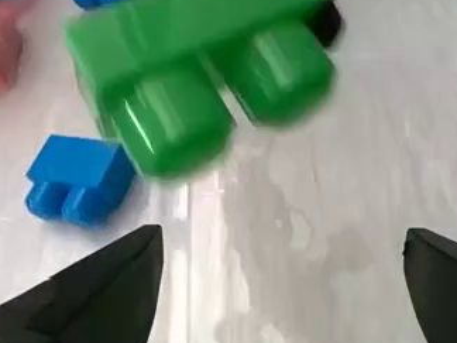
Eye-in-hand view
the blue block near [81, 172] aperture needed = 3 in
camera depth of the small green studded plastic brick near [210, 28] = 4 in
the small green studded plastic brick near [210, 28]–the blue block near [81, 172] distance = 9 in
